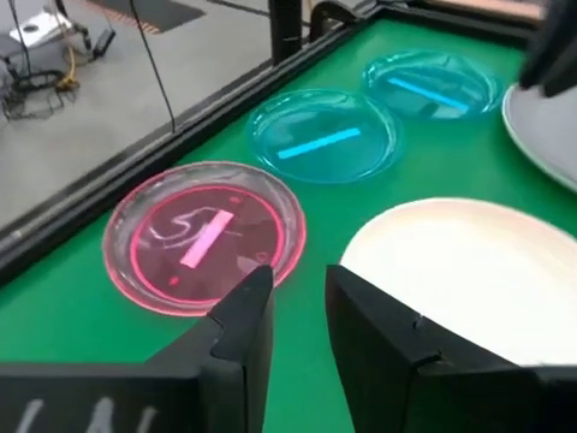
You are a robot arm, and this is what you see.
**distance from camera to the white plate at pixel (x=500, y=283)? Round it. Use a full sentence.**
Seen from the camera, the white plate at pixel (x=500, y=283) lies at a depth of 11 inches.

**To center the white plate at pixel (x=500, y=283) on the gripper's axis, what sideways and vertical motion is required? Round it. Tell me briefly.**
Move 6 inches to the right and 3 inches down.

